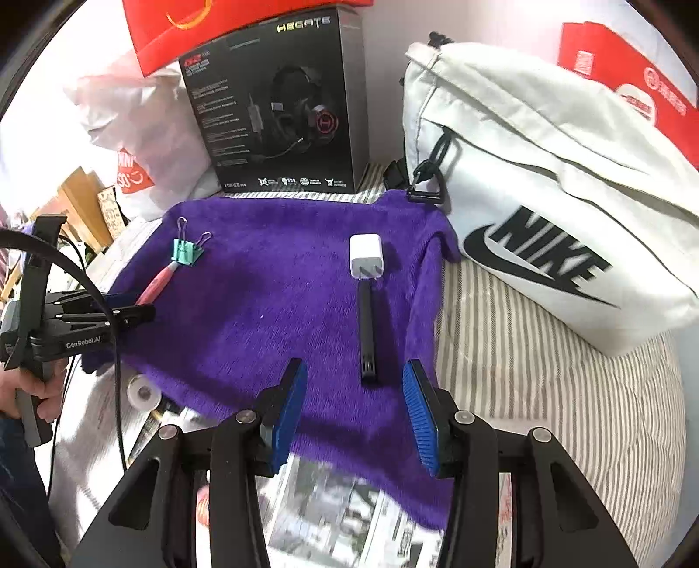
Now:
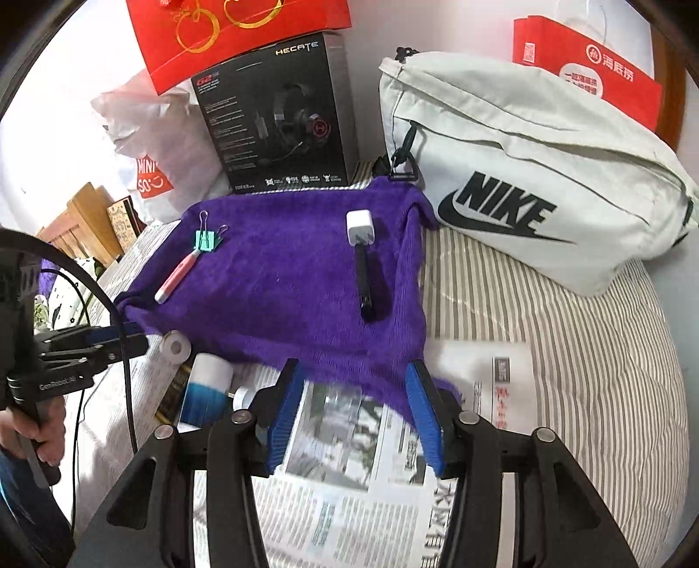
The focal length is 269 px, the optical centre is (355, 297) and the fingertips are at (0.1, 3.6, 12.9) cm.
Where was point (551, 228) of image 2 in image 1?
[598, 288]
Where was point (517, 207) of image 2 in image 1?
[563, 257]
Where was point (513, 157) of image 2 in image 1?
[569, 194]
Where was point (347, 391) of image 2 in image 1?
[338, 474]
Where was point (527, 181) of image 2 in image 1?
[581, 227]
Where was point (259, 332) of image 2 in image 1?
[238, 384]
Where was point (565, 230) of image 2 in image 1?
[612, 293]
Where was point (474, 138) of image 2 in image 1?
[522, 160]
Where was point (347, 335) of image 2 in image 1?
[343, 402]
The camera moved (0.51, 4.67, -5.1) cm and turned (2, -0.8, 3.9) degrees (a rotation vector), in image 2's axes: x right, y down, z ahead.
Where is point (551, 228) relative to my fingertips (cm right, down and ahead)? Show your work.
Match in image 1: (598, 288)
Lens distortion: too large to triangulate
Depth by eye ≈ 18.6 cm
Right of the camera ≈ 17.4 cm
Down from the camera ≈ -6.1 cm
From the fingertips = (right, down, depth) − fingertips = (17.4, -6.1, 18.6) − (0.1, 3.6, 12.9) = (17.3, -9.7, 5.7) cm
Would the fingertips close on that exact spot? no
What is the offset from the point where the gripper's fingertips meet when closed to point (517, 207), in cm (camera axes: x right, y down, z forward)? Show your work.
Match in image 1: (563, 257)
Lens distortion: too large to triangulate
Depth by eye ≈ 19.8 cm
Right of the camera ≈ 14.4 cm
Down from the camera ≈ -8.0 cm
From the fingertips = (right, down, depth) − fingertips = (14.4, -8.0, 19.8) − (0.1, 3.6, 12.9) = (14.3, -11.6, 6.9) cm
Would the fingertips close on that exact spot? no
